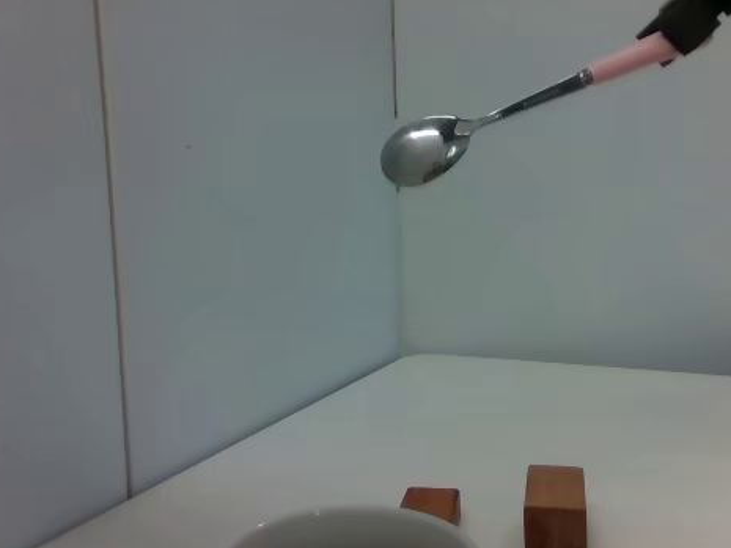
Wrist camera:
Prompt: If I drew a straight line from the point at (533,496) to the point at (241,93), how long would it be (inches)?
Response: Straight line: 14.3 in.

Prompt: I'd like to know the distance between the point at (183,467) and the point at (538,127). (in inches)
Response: I'd say 17.7 in.

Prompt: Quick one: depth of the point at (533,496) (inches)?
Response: Looks like 19.3 in.

